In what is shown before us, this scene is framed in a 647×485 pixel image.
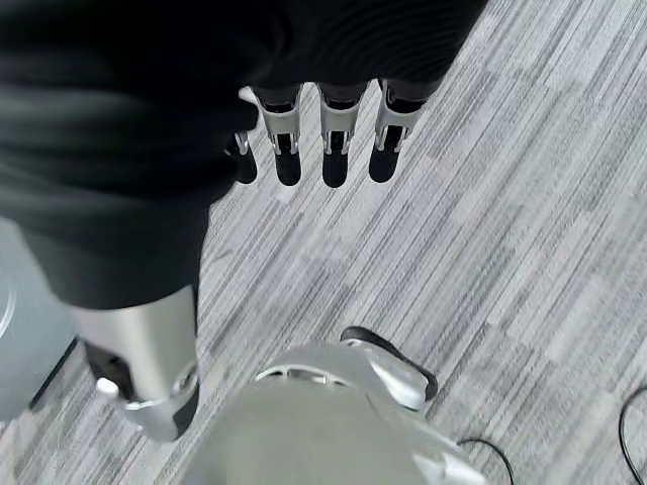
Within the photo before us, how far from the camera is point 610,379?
0.498 m

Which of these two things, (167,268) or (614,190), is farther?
(614,190)

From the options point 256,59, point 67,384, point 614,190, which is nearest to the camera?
point 256,59

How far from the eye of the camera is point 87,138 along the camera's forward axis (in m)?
0.048

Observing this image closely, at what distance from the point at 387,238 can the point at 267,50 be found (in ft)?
1.976

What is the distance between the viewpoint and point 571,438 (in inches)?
19.66

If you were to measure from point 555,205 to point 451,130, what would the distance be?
23.6 cm

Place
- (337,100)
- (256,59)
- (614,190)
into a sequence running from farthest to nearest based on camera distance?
(614,190) → (337,100) → (256,59)

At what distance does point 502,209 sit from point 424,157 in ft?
0.592

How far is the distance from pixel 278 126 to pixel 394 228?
1.734 ft

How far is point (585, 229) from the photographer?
54.4cm

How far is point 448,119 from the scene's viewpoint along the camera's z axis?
2.119ft

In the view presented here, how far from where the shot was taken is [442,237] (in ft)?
2.006

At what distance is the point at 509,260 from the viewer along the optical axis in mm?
572

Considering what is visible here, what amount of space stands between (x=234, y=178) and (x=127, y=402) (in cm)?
5.9

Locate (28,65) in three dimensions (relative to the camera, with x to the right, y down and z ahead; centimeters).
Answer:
(-3.7, -2.6, 4.2)

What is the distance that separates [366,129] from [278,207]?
0.848 ft

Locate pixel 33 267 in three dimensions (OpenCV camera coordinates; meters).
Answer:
(-0.553, 0.017, 0.644)

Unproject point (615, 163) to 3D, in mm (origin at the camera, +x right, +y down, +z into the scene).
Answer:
(539, -168, 545)

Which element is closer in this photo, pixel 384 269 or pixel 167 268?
pixel 167 268

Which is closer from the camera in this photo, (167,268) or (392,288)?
(167,268)

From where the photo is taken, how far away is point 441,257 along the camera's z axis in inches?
23.87

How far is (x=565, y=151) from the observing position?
573 mm
